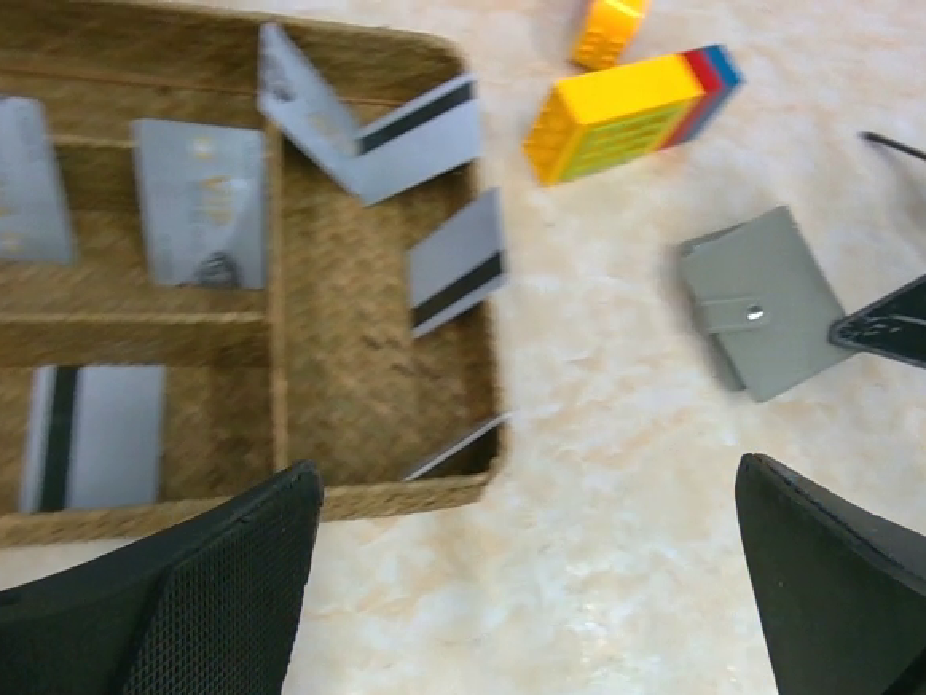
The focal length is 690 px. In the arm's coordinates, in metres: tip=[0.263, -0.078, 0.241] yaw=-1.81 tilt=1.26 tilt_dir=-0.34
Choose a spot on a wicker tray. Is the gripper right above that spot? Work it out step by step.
Wicker tray: at (303, 373)
Spot straight below the gripper: (401, 574)
Gap right in the picture ~ -0.059 m
Gap up in the picture ~ 0.100 m
Picture right, in the arm's axes = (cos(yaw), sin(yaw)) = (cos(-1.81), sin(-1.81)) = (-0.237, -0.972)
Picture up, in the arm's axes = (-sin(yaw), cos(yaw)) = (0.972, -0.237)
Move = gap right * picture right + gap up * picture up = -0.059 * (-0.237, -0.972) + 0.100 * (0.972, -0.237) = (0.111, 0.034) m
New position = tip + move = (0.263, -0.078) + (0.111, 0.034) = (0.374, -0.044) m
Length of the move = sqrt(0.111**2 + 0.034**2) = 0.116 m
Lined up (within 0.02 m)? 0.116 >= 0.02, so no
